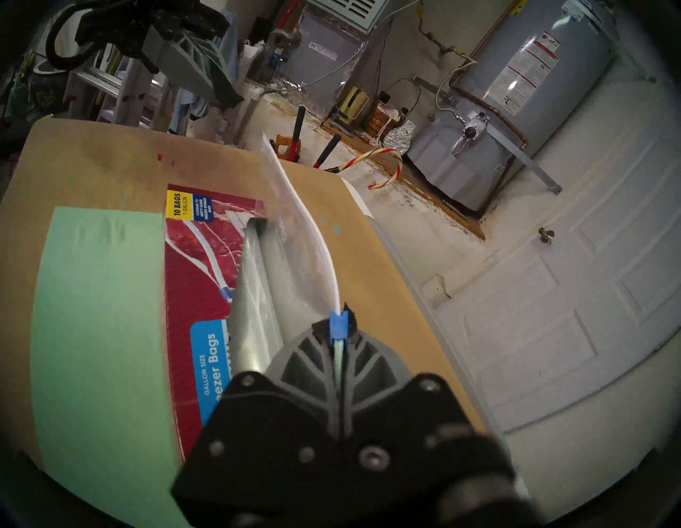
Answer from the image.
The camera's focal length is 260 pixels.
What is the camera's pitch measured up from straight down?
52°
